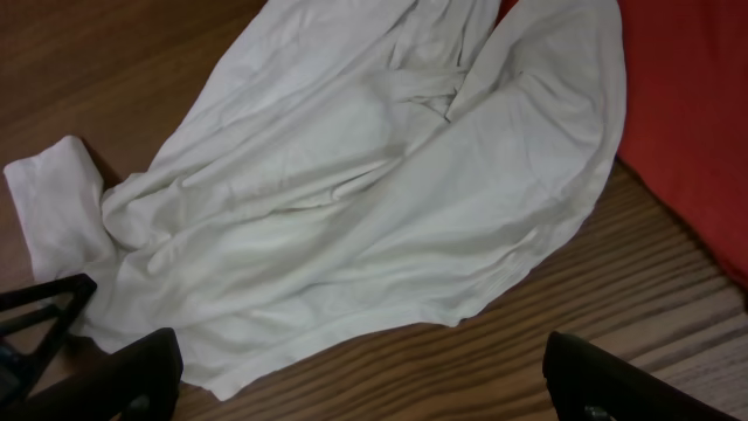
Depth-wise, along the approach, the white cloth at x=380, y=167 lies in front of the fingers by 23.3 cm.
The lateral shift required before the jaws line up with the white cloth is 0.7 cm right.
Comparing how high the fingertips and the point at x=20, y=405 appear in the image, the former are higher.
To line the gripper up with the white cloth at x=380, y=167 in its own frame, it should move 0.7 cm right and 3.0 cm down.
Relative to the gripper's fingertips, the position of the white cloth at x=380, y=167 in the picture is higher.
